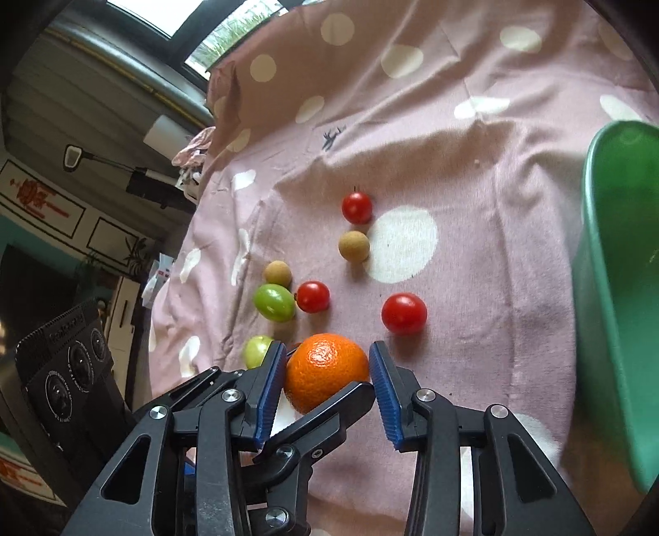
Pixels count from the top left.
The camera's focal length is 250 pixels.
1. Which is closer to where the photo was taken from, the green fruit at (273, 300) or the orange fruit at (325, 361)? Answer in a sentence.
Of the orange fruit at (325, 361) and the green fruit at (273, 300), the one nearer the lens is the orange fruit.
2. For a two-finger grasp, how wide is the cherry tomato at (403, 311)? Answer in a sentence.
The cherry tomato at (403, 311) is roughly 30mm across.
